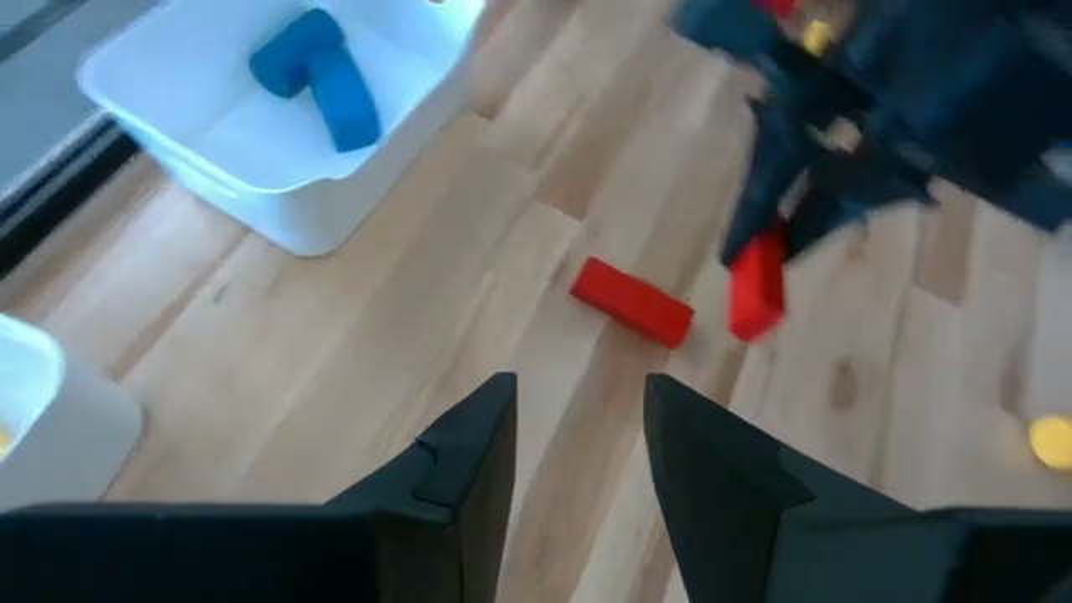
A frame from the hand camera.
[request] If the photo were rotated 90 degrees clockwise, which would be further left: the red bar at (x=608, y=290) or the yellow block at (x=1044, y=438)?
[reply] the yellow block
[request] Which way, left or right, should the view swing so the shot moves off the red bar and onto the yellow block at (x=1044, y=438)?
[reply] right
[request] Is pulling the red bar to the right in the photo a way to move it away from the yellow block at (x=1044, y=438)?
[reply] no
